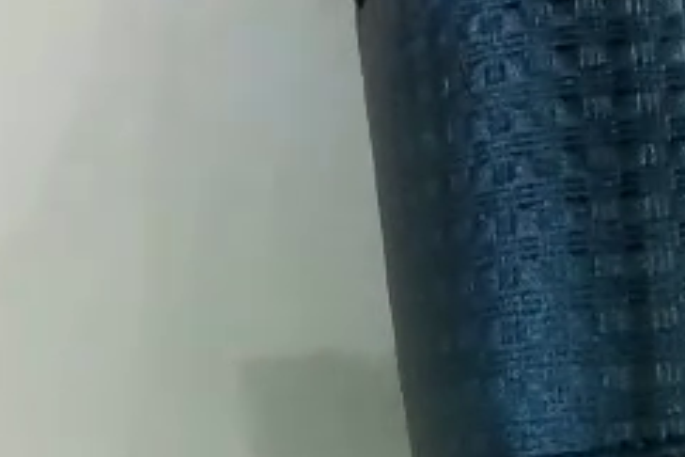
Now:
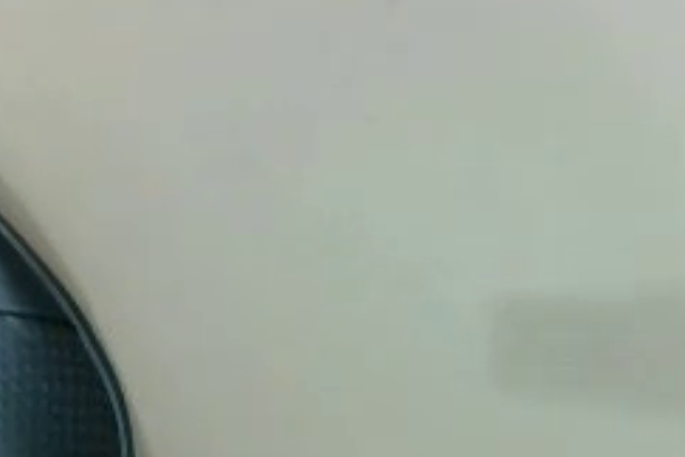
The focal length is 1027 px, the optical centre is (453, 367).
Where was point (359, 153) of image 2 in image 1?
[238, 246]
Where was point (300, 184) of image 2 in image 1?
[128, 272]
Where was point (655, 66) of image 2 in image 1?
out of view
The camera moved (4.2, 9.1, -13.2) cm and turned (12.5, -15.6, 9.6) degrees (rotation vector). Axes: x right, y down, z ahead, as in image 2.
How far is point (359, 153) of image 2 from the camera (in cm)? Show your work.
Match in image 1: (238, 246)
Lens distortion: small
Corrected for the turn = (238, 246) rotated by (-12.5, 15.6, -9.6) degrees = (523, 485)
Parallax in y = 485 - 153 = 332 px
Pixels from centre = 485 - 367 = 118 px
Depth = (focal length × move down - pixels from centre × move ahead) / parallax = (1027 × 9.1 - 118 × (-13.2)) / 332 = (9345.7 - (-1557.6)) / 332 = 10903.3 / 332 = 32.8 cm
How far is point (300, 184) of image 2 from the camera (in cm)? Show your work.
Match in image 1: (128, 272)
Lens distortion: too large to triangulate
Depth ≈ 33.1 cm
